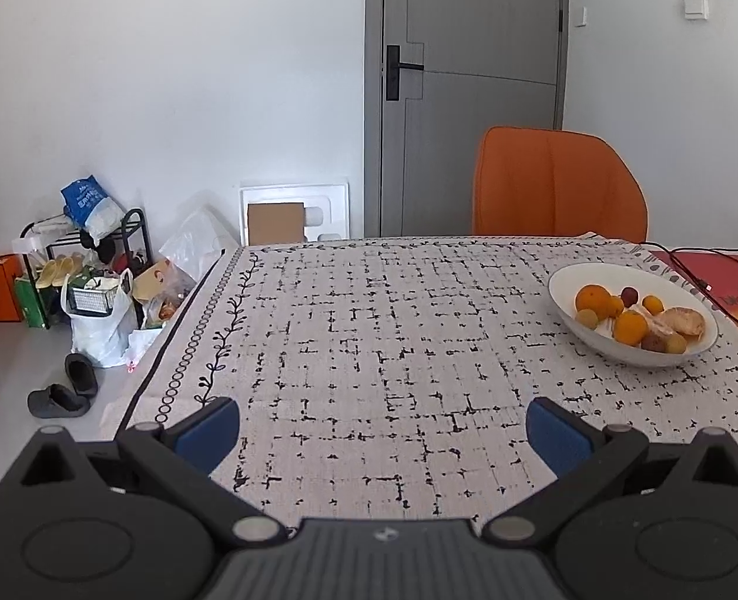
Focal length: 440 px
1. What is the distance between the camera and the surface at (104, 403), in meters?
Close to 1.372 m.
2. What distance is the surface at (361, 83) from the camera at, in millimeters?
1634 mm from the camera.
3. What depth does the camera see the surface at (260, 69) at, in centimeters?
The surface at (260, 69) sits about 156.9 cm away.
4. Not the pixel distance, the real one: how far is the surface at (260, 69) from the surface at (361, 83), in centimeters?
The distance is about 42.0 cm.
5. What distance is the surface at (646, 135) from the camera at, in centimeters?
Maybe 118.3 cm.
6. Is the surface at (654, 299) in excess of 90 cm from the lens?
No
